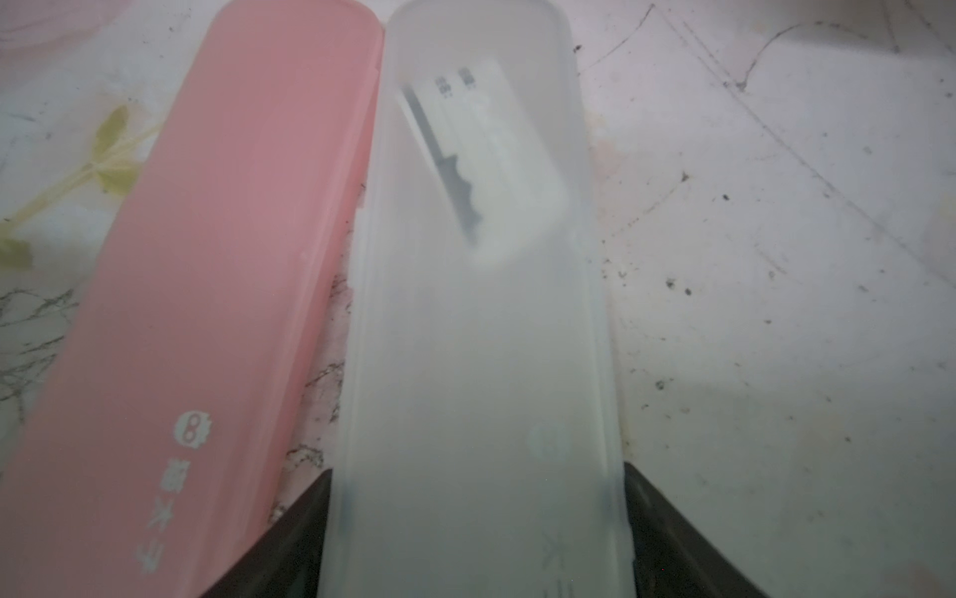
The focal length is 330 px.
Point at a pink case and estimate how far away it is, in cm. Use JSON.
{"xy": [141, 478], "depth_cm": 9.6}
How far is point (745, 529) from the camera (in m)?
0.10
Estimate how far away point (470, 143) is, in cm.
11.7
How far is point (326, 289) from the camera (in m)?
0.12
